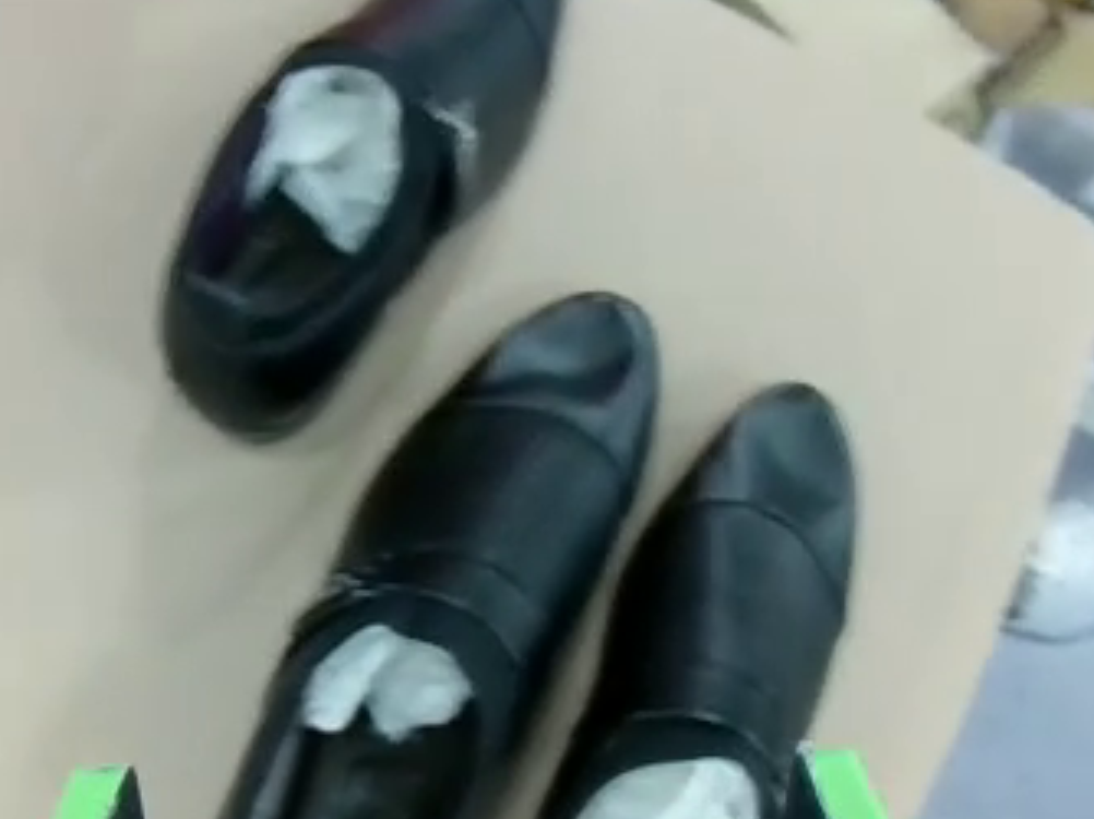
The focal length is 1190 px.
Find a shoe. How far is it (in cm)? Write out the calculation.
Pixel: (417, 669)
Edge pixels: (328, 578), (544, 686)
Size in pixels = √((544 − 328)² + (686 − 578)²) = 241 px
Actual size ≈ 7.6 cm
Depth = focal length × actual size ÷ size in pixels = 1190 × 7.6 ÷ 241 = 37.5 cm
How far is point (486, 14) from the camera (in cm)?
45.3
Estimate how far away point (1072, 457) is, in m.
1.439
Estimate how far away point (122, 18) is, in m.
0.504
